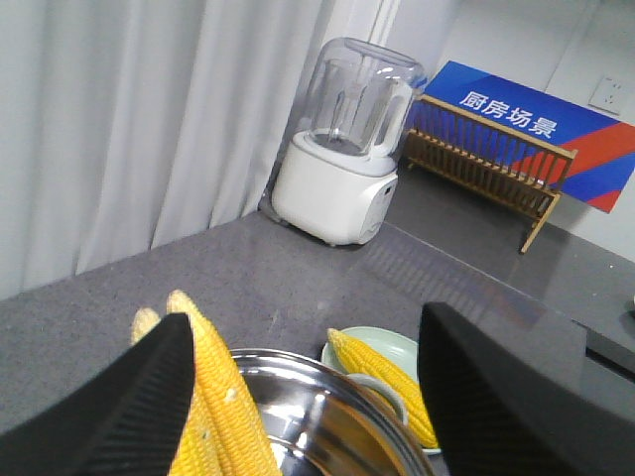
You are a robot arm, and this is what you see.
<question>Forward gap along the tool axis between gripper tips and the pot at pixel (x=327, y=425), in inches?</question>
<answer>about 8.9 in</answer>
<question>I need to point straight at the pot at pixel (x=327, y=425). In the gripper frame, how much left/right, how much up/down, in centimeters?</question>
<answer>2.3 cm right, 25.0 cm down</answer>
